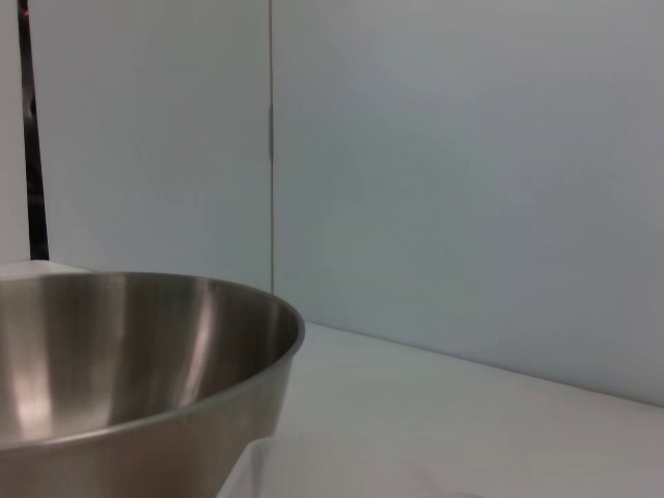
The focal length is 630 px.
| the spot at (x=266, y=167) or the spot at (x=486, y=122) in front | the spot at (x=486, y=122) |
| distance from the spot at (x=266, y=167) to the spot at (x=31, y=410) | 35 centimeters |
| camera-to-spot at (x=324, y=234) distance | 60 centimeters |
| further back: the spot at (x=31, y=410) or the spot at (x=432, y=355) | the spot at (x=432, y=355) |
